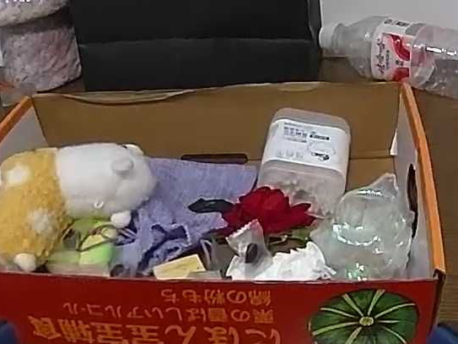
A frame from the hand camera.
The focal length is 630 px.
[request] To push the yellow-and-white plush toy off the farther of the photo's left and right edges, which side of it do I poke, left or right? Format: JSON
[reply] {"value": "left"}
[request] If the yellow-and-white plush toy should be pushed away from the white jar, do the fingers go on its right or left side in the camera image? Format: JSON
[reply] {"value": "right"}
